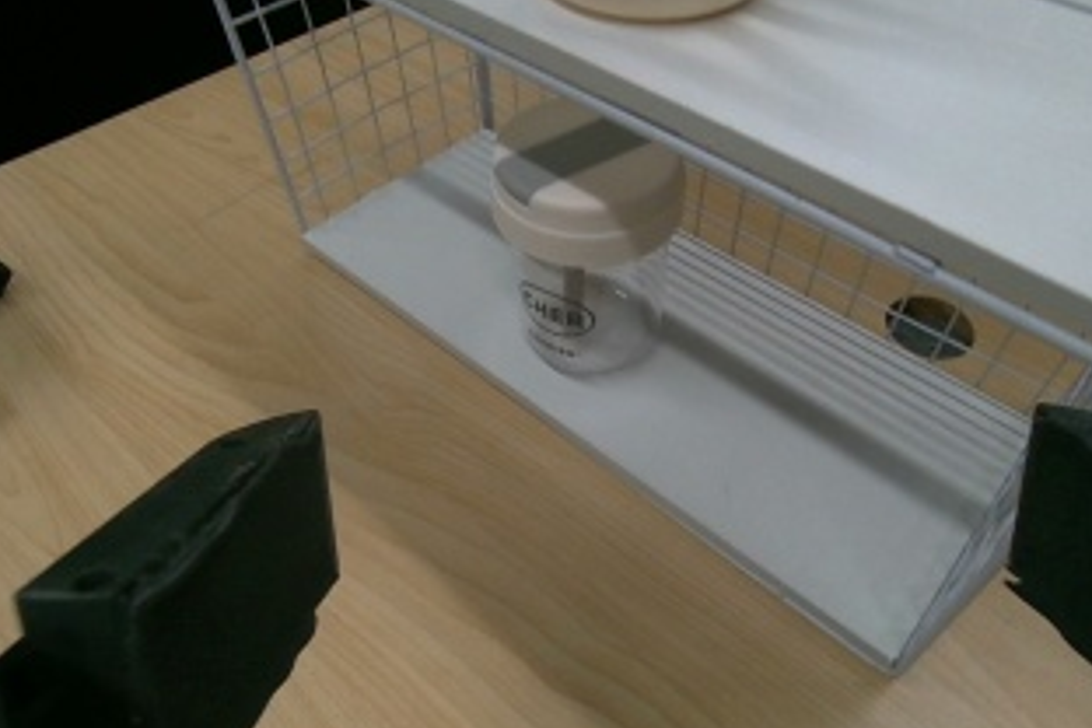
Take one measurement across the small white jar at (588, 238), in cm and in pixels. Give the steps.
Actual size ~ 6.7 cm
Edge pixels: (505, 238), (670, 238)
Size in the image = 670 - 505 = 165 px
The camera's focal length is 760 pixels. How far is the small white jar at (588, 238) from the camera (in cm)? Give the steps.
Distance = focal length * actual size / size in the image = 760 * 6.7 / 165 = 30.9 cm
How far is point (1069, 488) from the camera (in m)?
0.082
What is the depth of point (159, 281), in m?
0.448
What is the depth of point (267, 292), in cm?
44.4
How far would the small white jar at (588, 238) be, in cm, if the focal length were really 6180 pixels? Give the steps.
Distance = focal length * actual size / size in the image = 6180 * 6.7 / 165 = 250.9 cm
